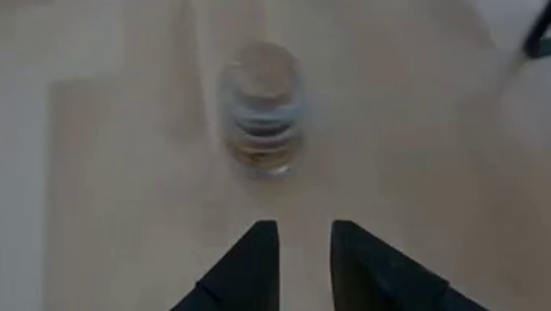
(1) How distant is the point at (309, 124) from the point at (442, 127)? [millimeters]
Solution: approx. 71 millimeters
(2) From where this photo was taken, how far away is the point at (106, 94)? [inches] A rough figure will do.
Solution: approx. 11 inches
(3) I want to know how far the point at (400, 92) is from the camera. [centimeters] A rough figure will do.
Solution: approx. 28 centimeters
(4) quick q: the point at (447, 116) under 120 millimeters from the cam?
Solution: nope
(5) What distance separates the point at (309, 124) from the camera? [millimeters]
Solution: approx. 274 millimeters
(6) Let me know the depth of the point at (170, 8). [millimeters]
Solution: approx. 315 millimeters
